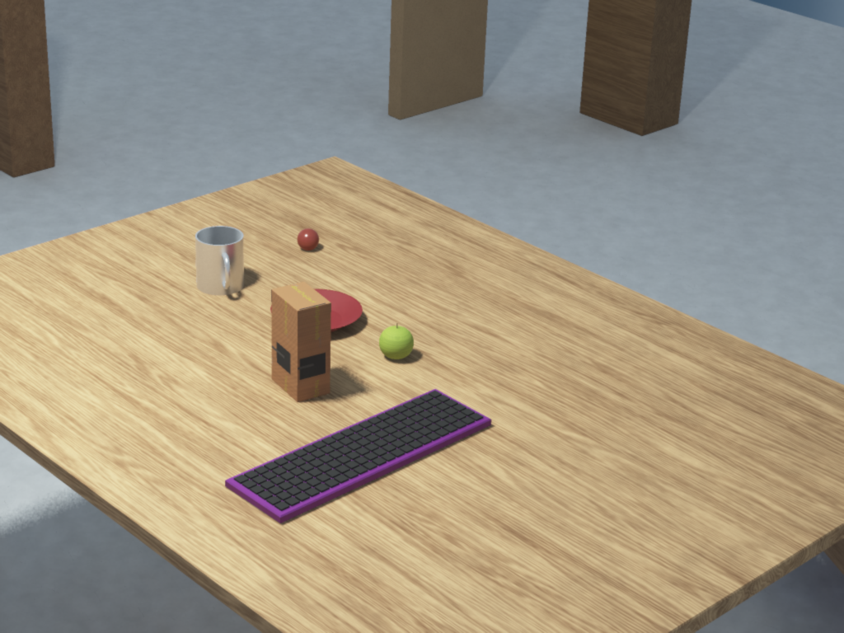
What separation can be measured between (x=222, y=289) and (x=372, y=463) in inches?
25.87

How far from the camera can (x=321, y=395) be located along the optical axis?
2.800 metres

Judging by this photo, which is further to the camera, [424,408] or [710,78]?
[710,78]

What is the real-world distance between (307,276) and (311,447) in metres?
0.644

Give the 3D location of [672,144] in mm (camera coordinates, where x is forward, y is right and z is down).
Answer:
(6068, 891, -610)

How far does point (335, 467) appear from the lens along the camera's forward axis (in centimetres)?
257.7

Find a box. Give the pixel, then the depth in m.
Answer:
[301,341], 2.731 m

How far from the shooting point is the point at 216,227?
3.146m

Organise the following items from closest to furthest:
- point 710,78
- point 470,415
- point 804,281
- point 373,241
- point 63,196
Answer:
point 470,415, point 373,241, point 804,281, point 63,196, point 710,78

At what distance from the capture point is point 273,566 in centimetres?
237.0

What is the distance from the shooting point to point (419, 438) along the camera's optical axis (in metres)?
2.662

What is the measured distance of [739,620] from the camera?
358.6 cm

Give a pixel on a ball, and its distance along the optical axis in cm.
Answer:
[307,239], 327.8 cm

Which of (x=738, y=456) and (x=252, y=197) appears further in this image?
(x=252, y=197)

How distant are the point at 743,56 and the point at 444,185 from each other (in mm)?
1942

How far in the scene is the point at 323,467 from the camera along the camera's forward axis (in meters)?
2.572

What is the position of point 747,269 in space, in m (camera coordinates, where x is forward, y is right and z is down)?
(5.152, 0.980, -0.143)

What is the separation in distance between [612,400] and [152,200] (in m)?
2.922

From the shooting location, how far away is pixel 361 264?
3256mm
